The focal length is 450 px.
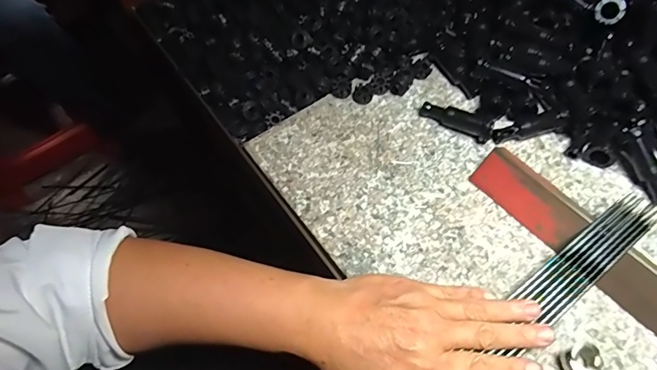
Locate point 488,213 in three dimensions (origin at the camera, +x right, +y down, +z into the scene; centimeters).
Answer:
(13.6, 2.4, 37.8)

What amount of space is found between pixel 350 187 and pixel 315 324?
13.3 cm

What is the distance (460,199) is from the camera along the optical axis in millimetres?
383

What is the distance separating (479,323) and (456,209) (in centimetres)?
10.4

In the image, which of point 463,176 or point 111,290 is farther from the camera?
point 463,176

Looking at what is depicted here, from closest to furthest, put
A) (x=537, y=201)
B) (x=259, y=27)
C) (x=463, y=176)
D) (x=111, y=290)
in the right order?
1. (x=111, y=290)
2. (x=537, y=201)
3. (x=463, y=176)
4. (x=259, y=27)

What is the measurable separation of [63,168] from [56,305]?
1.211 metres

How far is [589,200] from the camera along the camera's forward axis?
38.3cm

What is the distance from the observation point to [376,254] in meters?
0.360

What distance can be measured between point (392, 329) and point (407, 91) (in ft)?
0.788

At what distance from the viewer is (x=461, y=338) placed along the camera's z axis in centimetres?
29.9

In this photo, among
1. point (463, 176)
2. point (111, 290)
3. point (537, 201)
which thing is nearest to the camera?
point (111, 290)

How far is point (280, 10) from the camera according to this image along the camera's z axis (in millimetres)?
466

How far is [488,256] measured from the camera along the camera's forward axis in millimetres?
359

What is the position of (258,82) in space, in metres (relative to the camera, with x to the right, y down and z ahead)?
(-0.070, -0.102, 0.452)

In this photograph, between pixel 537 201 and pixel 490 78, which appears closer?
pixel 537 201

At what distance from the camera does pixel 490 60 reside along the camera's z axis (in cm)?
42.5

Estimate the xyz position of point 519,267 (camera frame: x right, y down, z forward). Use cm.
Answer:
(15.1, 6.5, 35.3)

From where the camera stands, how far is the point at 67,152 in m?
1.305

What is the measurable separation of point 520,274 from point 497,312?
0.053 metres

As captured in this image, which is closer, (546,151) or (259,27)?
(546,151)

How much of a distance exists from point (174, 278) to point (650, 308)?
34.2 cm

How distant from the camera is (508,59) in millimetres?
422
